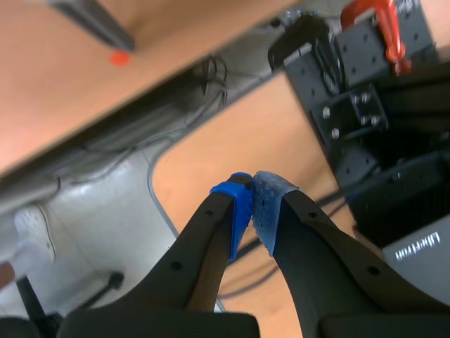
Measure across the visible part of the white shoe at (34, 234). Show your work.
Actual size ≈ 12.4 cm
Opposite edges: (19, 239), (48, 231)
Size in pixels = √((48 − 19)² + (239 − 231)²) = 30 px
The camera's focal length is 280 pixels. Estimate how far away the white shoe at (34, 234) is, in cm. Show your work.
Depth = focal length × actual size / size in pixels = 280 × 12.4 / 30 = 115.7 cm
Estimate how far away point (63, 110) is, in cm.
39.2
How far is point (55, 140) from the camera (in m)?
0.403
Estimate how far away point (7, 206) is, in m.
0.924
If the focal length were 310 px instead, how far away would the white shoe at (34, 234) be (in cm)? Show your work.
Depth = focal length × actual size / size in pixels = 310 × 12.4 / 30 = 128.1 cm
